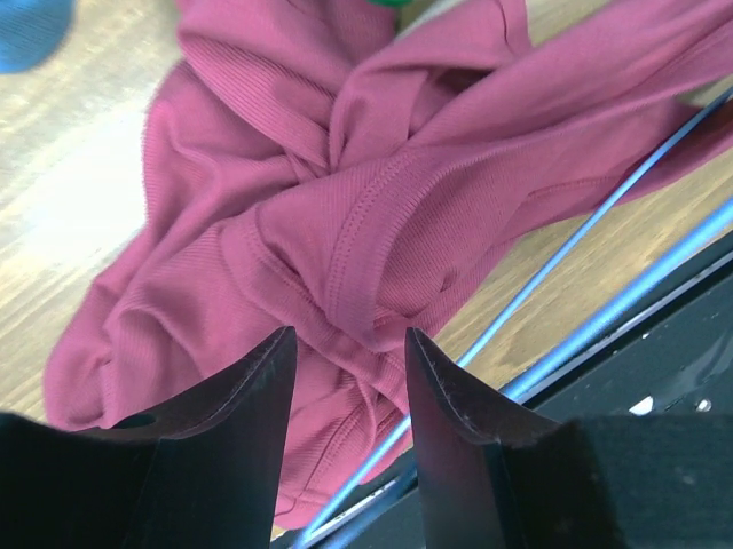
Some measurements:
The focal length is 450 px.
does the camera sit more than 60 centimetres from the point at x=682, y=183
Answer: No.
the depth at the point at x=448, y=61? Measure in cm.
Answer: Around 17.0 centimetres.
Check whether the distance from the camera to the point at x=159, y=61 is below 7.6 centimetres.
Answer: No.
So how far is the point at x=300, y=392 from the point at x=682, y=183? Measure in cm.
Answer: Looks like 24.1 centimetres.
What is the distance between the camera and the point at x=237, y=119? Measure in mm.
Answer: It's 184 millimetres away.
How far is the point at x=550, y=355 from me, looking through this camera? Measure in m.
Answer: The camera is 0.277 metres from the point at x=550, y=355.
